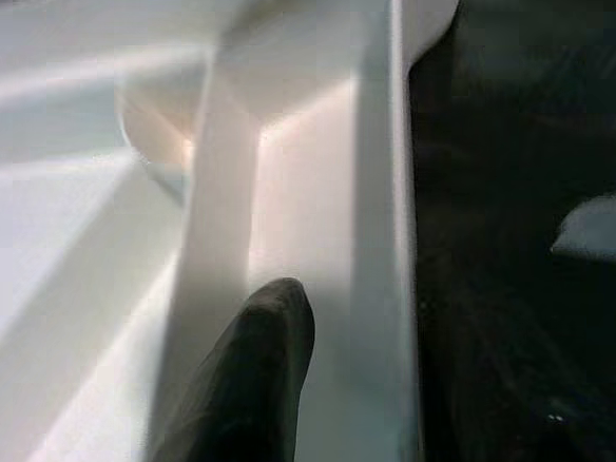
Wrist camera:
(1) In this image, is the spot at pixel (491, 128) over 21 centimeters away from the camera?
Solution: no
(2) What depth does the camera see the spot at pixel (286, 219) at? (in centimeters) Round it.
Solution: 15 centimeters
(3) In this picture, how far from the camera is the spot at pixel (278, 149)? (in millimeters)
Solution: 161 millimeters
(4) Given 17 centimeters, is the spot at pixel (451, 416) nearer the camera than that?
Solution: yes
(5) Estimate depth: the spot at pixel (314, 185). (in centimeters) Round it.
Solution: 15 centimeters
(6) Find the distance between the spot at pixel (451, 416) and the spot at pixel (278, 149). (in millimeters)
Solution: 115 millimeters
